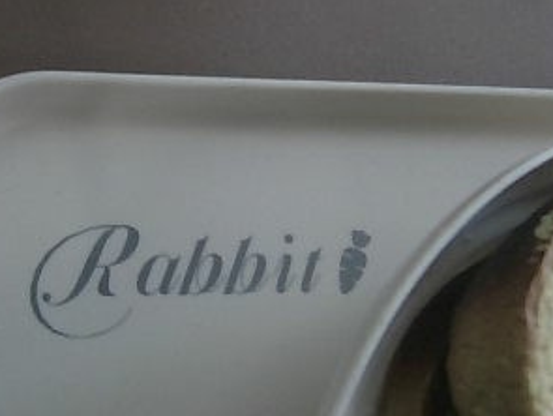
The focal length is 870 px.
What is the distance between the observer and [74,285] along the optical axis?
211 millimetres

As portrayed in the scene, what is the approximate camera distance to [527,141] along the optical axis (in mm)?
253

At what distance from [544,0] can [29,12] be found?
0.152 meters

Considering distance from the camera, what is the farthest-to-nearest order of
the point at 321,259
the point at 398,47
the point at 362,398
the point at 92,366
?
the point at 398,47
the point at 321,259
the point at 92,366
the point at 362,398

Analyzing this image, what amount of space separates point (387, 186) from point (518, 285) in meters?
0.077

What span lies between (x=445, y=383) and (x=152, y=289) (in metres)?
0.077

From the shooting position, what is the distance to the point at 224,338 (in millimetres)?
218

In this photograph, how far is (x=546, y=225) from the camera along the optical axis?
17.2 centimetres

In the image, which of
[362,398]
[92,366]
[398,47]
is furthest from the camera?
[398,47]

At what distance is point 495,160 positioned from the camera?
24.9 cm

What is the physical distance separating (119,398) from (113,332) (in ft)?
0.051

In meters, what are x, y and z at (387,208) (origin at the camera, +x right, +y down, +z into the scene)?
(0.030, 0.000, 0.237)

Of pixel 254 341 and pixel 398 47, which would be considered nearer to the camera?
pixel 254 341

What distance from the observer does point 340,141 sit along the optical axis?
0.239 metres

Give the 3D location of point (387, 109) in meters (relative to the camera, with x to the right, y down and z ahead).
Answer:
(0.030, -0.027, 0.242)

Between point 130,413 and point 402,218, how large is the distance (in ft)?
0.288

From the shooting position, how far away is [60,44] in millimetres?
222

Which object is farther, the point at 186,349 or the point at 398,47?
the point at 398,47

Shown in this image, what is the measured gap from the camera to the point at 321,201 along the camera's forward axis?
9.18 inches

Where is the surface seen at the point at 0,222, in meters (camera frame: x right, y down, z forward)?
(-0.067, 0.003, 0.209)

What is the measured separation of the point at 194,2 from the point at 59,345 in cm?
9.8

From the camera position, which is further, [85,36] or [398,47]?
[398,47]

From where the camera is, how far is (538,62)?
0.261 m
